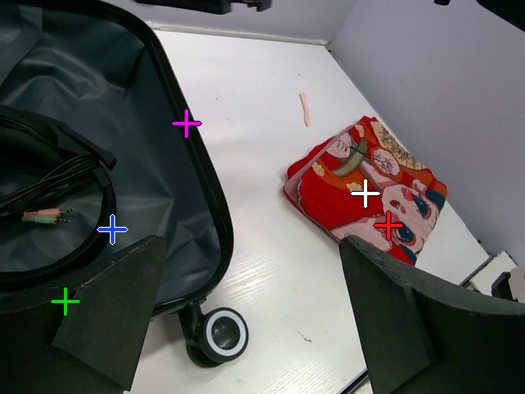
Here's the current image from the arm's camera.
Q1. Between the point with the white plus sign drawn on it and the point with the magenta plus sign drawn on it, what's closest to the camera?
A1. point with the magenta plus sign drawn on it

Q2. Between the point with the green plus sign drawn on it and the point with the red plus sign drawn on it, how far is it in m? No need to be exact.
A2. 0.57

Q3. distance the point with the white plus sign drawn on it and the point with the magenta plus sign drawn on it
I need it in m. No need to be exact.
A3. 0.36

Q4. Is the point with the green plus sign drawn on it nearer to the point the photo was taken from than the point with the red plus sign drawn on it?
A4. yes

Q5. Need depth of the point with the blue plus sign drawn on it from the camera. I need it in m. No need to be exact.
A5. 0.34

